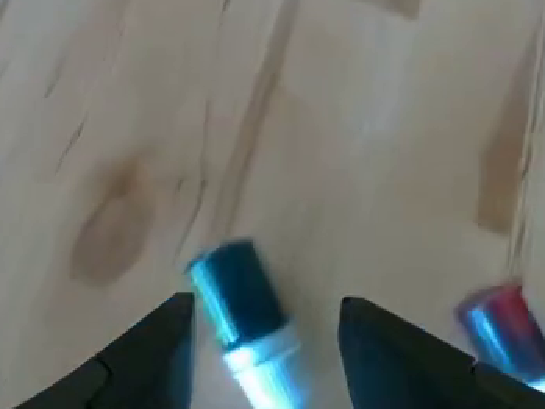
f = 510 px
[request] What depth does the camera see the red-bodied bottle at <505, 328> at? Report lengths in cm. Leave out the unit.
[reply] 13.6
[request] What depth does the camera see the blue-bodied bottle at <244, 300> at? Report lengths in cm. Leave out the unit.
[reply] 12.3
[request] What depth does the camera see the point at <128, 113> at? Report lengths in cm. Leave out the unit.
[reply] 14.5
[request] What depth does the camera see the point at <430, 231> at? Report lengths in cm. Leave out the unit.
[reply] 15.6
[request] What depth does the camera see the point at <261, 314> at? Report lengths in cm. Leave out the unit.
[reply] 12.4
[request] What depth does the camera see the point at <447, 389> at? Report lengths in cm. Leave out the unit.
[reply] 6.6
